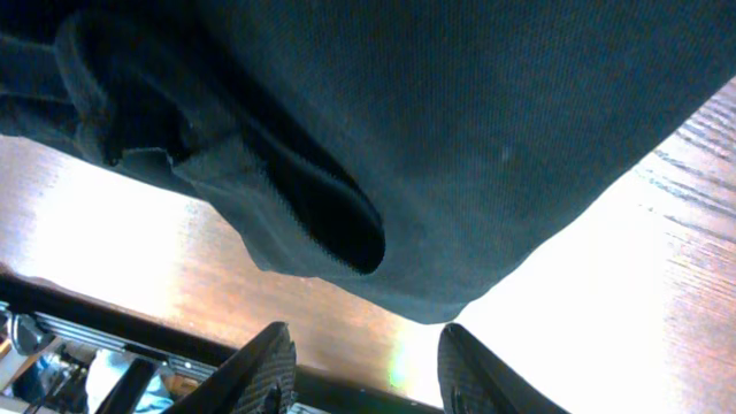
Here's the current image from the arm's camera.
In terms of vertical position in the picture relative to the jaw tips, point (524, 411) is further down.
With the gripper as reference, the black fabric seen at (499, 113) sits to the right.
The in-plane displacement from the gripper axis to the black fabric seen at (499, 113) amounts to 3.1 cm right and 5.5 cm up.
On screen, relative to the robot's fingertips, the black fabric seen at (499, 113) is higher.
